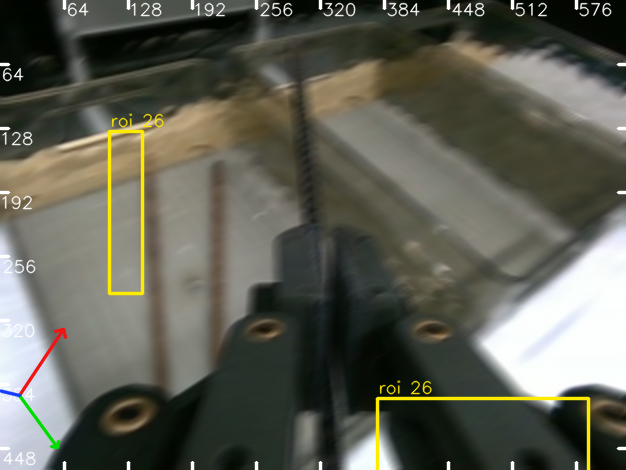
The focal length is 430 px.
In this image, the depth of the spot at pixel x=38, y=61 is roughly 147.4 cm.
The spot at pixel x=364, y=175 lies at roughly 24.4 cm from the camera.
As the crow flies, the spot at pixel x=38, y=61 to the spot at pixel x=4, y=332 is 165.4 cm.
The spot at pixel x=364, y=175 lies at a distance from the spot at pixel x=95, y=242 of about 18.0 cm.
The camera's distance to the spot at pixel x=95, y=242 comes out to 27.1 cm.
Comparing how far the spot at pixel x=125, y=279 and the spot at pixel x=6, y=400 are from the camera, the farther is the spot at pixel x=125, y=279.
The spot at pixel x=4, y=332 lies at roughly 22.2 cm from the camera.
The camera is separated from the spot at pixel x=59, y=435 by 19.4 cm.
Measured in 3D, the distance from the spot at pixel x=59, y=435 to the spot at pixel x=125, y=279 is 9.3 cm.
